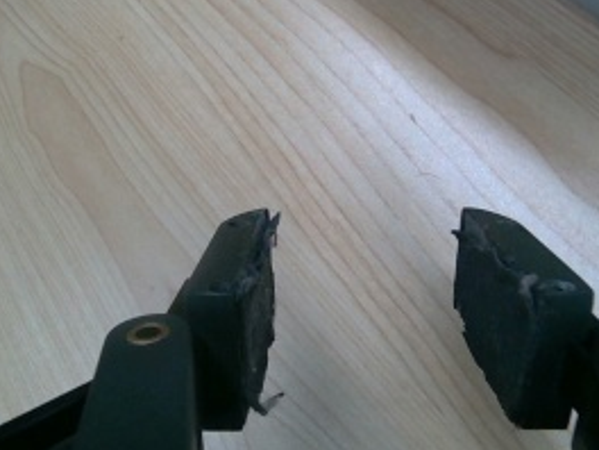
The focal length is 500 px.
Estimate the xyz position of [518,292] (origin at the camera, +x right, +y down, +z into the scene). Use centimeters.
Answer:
(3.3, 1.0, 7.3)

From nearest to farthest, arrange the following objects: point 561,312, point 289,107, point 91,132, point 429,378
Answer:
1. point 561,312
2. point 429,378
3. point 289,107
4. point 91,132

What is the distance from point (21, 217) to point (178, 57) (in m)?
0.085

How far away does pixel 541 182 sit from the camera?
133 mm

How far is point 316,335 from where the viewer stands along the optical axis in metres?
0.144

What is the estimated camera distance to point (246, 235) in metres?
0.093

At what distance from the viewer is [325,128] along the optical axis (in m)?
0.160

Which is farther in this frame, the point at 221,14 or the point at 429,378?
the point at 221,14

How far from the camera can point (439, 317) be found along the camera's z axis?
5.27 inches

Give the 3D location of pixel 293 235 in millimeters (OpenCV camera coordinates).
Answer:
(-2, 3, 154)

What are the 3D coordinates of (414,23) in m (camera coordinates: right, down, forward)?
(0.037, -0.065, 0.158)

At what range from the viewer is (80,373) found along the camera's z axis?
6.60 inches

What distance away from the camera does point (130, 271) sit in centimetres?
17.1

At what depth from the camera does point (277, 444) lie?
0.460 ft

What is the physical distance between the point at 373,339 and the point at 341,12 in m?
0.109

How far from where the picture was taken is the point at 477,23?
5.94 inches

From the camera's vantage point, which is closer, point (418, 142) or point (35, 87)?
point (418, 142)

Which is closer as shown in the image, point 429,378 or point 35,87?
point 429,378

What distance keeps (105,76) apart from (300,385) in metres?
0.140

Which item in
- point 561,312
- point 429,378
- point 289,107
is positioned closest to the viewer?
point 561,312

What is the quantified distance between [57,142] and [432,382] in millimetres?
163

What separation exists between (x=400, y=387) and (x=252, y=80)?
4.40 inches
